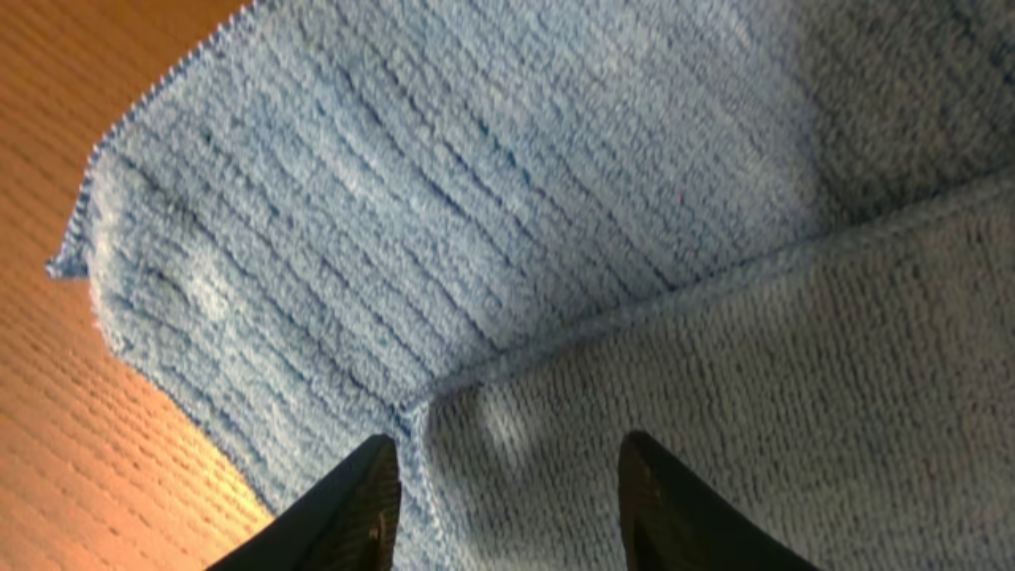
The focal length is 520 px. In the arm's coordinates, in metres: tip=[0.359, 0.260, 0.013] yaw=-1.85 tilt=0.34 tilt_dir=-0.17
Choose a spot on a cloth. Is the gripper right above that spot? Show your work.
Cloth: pixel (498, 230)
Where the gripper would land: (506, 429)
Offset right in the image ≈ -0.001 m
Offset up in the image ≈ 0.044 m
Image right, in the arm's axes = (cos(yaw), sin(yaw)) = (cos(-1.85), sin(-1.85)) = (-0.276, -0.961)
Image up, in the arm's axes = (-sin(yaw), cos(yaw)) = (0.961, -0.276)
Move = offset right * image right + offset up * image up = -0.001 * (-0.276, -0.961) + 0.044 * (0.961, -0.276) = (0.043, -0.011) m
New position = tip + move = (0.359, 0.260) + (0.043, -0.011) = (0.402, 0.249) m
Distance to move = sqrt(0.043^2 + (-0.011)^2) = 0.044 m
Lined up (within 0.02 m)? 0.044 >= 0.02, so no
